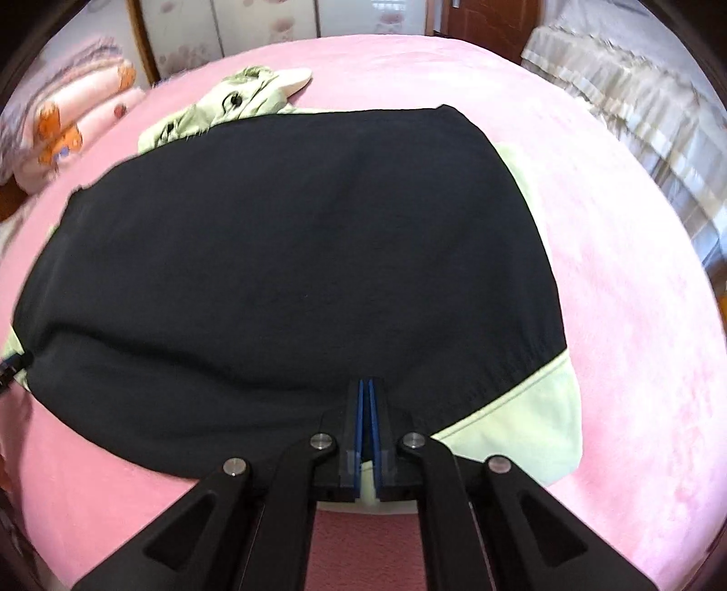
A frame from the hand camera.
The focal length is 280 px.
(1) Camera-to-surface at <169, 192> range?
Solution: 15.9 cm
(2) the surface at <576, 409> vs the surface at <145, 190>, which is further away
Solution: the surface at <145, 190>
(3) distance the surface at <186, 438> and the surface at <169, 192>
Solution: 17.5 cm
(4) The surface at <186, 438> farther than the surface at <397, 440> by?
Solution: 2.3 cm
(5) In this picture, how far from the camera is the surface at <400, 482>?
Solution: 6.3 cm
